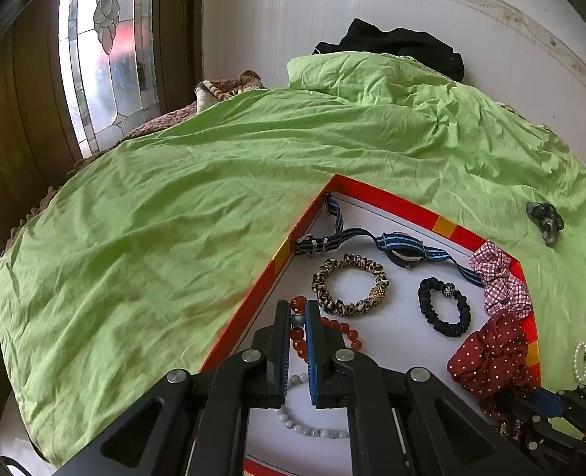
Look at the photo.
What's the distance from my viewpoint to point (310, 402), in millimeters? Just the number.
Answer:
126
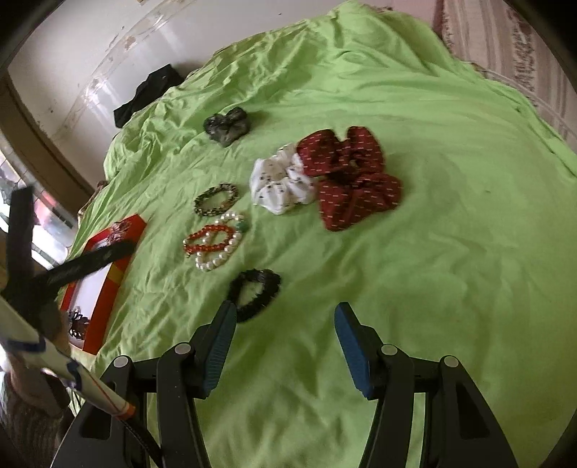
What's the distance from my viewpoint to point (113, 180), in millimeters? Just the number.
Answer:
649
